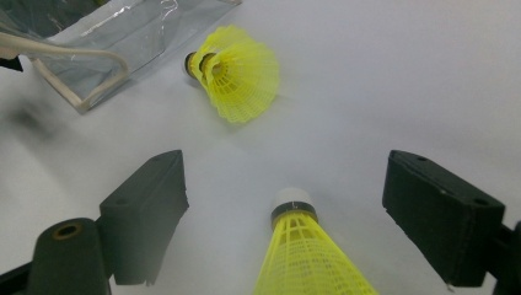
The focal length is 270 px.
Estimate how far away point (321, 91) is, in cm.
23.0
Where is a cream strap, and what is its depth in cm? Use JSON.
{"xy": [15, 46], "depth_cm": 20.0}
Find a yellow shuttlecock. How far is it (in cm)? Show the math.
Location: (232, 64)
Opposite edges: (209, 36), (265, 108)
Apparent span = sqrt((265 - 209)**2 + (108 - 36)**2) = 91 px
True span ~ 7.6 cm
Depth = focal length * true span / apparent span = 270 * 7.6 / 91 = 22.5 cm
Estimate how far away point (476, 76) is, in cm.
20.2
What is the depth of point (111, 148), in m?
0.248
